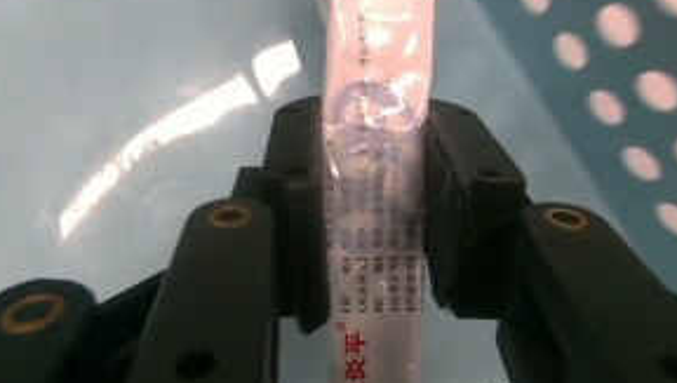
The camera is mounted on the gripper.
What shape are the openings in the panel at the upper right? Round or slightly oval
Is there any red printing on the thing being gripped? Yes, there are red characters near its lower end.
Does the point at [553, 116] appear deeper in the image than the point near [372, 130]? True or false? True
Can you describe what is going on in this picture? A black two-sided gripper is holding a long, pale package with shiny clear wrapping and printed text. Behind it is a smooth light-blue surface with a bright reflection, and a blue-green perforated panel at the upper right.
